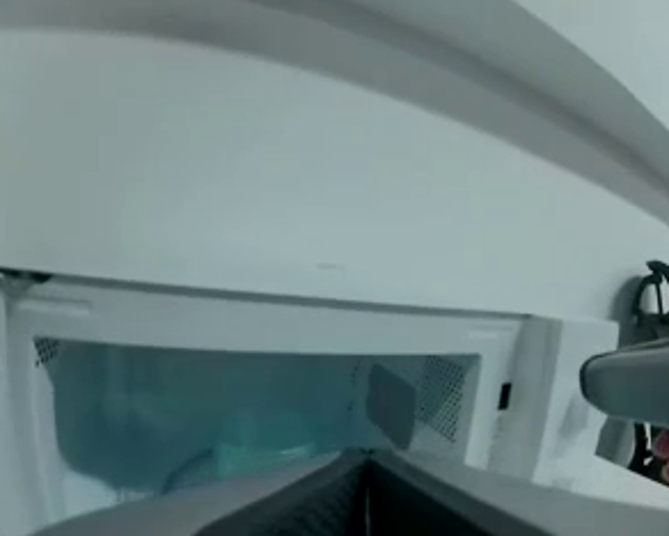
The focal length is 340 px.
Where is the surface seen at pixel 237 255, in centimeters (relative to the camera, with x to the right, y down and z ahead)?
(-12.6, -1.7, 44.2)

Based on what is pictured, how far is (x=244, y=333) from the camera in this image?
17.5 cm

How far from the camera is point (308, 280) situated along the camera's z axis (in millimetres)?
472

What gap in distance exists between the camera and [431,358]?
285mm

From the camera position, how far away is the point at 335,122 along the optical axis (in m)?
0.480

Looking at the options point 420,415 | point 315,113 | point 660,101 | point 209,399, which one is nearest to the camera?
point 420,415

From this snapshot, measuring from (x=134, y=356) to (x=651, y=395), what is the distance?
1.481 feet

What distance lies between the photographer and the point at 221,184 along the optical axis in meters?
0.434

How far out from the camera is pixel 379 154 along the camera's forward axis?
50.2cm

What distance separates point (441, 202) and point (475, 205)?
0.074 meters

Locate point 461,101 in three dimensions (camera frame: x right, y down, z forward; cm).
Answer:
(21.7, -29.5, 54.9)

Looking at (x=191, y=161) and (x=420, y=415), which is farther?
(x=191, y=161)

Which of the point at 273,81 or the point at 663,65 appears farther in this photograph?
the point at 663,65

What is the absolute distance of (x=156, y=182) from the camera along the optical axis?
0.409 metres

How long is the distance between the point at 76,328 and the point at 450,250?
0.511 meters

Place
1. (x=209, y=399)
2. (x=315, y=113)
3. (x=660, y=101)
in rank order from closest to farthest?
1. (x=209, y=399)
2. (x=315, y=113)
3. (x=660, y=101)

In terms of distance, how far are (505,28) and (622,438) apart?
3.400ft

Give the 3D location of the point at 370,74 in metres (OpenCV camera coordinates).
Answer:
(0.050, -0.300, 0.494)

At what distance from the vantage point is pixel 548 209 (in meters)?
0.625

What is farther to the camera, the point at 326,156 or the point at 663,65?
the point at 663,65

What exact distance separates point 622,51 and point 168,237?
0.893m

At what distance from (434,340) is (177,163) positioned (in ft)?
1.238

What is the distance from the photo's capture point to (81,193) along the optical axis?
37.9 centimetres
